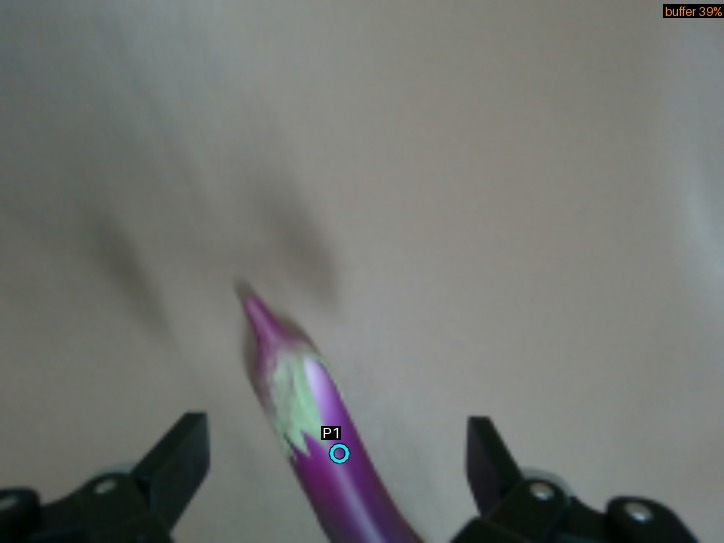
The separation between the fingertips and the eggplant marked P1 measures 0.051 m.
